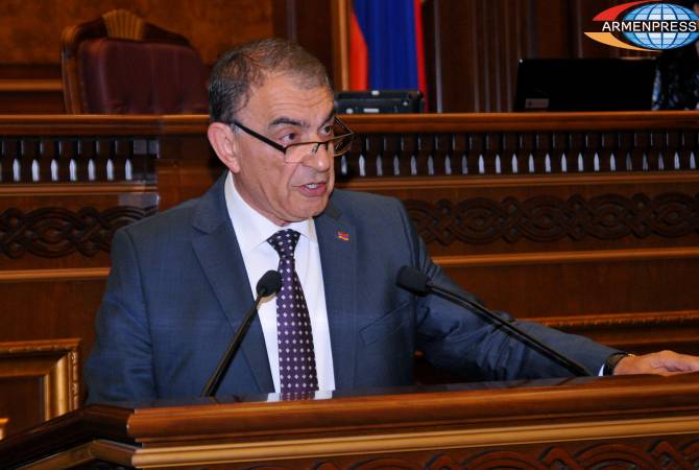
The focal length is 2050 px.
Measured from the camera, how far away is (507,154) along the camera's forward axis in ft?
21.0

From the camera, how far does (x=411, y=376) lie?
4.53 meters

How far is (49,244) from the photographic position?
5.81 m

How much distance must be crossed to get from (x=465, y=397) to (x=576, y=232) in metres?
3.90

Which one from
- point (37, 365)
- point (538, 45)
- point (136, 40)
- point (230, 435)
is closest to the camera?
point (230, 435)

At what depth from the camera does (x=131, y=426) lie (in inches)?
91.6

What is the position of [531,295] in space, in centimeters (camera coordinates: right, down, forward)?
(56, 18, 627)

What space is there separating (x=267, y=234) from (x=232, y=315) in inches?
13.4

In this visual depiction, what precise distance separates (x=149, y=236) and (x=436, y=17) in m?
6.20

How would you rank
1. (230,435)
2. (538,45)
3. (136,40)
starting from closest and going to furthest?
1. (230,435)
2. (136,40)
3. (538,45)

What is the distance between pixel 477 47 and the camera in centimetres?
1018

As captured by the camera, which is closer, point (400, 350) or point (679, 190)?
point (400, 350)

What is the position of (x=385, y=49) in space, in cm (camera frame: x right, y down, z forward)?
(18, -93, 1034)

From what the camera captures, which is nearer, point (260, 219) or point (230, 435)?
point (230, 435)

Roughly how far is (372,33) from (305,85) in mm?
6177

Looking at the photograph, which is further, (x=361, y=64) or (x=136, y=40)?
(x=361, y=64)

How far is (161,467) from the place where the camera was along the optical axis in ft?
7.66

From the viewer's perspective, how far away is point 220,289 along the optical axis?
4.18 meters

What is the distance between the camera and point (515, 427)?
2520 millimetres

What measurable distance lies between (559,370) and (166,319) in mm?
795

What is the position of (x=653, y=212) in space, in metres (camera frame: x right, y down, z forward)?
(0.96, -0.07, 6.46)

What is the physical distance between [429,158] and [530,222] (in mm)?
371

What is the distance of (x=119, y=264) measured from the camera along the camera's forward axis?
14.0ft
